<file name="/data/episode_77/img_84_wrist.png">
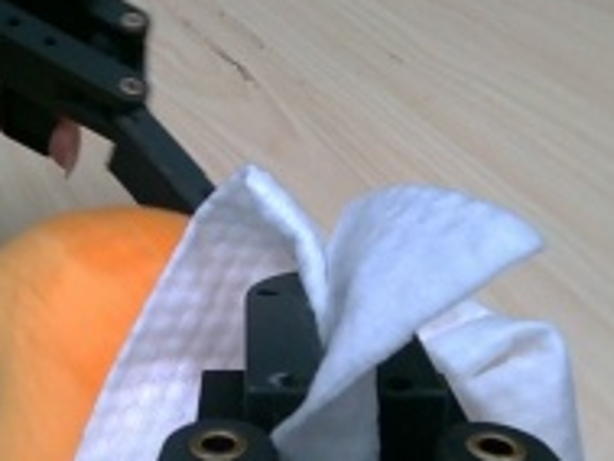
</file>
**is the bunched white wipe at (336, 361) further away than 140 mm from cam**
no

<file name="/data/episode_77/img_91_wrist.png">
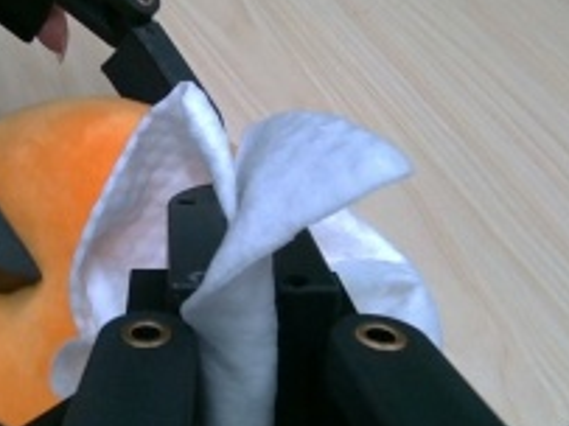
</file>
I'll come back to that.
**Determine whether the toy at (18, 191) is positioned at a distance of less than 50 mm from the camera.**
no

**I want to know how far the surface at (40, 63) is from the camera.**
275 mm

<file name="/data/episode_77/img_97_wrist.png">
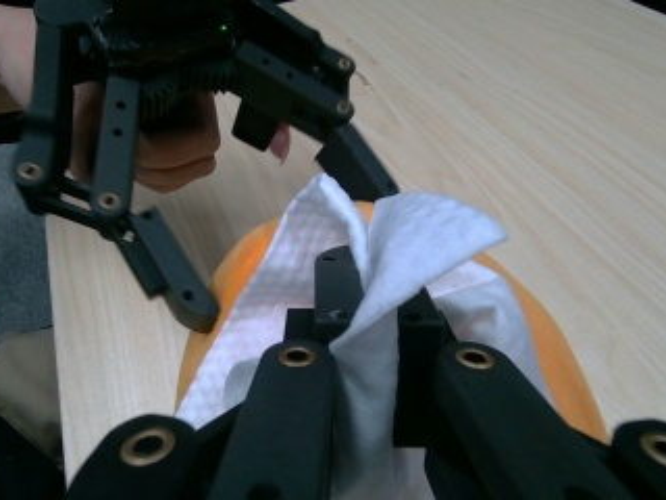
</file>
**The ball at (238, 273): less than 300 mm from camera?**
yes

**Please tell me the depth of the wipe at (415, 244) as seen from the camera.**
84 mm

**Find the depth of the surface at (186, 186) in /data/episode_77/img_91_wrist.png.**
106 mm

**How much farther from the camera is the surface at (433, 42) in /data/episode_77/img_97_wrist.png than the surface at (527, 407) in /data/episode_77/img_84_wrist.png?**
350 mm

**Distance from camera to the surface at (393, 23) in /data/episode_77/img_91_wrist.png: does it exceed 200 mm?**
yes

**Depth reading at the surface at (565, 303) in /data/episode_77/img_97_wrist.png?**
240 mm

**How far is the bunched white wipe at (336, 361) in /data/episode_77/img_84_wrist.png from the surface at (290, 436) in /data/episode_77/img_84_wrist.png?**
10 mm

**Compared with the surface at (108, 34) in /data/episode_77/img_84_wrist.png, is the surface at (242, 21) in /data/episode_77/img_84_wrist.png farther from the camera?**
yes

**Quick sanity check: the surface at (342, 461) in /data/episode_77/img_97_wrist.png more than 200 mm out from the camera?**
no

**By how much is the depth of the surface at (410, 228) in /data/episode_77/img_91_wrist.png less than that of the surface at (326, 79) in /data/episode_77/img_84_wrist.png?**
119 mm

